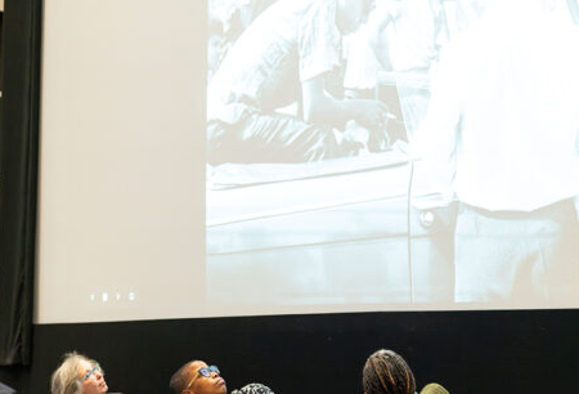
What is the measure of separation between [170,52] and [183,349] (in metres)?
1.73

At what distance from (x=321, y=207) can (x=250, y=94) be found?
31.2 inches

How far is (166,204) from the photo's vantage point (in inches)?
221

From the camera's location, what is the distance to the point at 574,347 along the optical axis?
4.01m

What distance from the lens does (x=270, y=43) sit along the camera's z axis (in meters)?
5.13

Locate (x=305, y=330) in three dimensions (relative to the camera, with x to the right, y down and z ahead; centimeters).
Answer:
(8, 67, 487)

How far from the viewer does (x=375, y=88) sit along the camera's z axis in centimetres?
467

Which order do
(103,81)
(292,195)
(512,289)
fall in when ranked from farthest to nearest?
(103,81) → (292,195) → (512,289)

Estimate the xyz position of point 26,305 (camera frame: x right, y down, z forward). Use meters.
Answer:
(-1.71, 0.71, 6.32)

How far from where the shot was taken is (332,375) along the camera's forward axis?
4.77m

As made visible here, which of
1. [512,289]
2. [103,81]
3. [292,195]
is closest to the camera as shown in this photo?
[512,289]

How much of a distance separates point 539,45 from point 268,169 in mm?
1583

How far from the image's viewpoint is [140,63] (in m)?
5.88

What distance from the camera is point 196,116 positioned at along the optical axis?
217 inches

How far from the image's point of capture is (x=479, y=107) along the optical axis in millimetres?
4315

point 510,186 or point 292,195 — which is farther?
point 292,195

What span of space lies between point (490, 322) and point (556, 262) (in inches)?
15.9

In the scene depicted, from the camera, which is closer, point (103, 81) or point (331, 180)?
point (331, 180)

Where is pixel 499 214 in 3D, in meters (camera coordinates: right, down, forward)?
(0.92, 0.08, 4.24)

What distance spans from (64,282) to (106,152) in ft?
2.93

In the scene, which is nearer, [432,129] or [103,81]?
[432,129]

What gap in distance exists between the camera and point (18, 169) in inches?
257

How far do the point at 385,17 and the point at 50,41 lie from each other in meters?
2.78
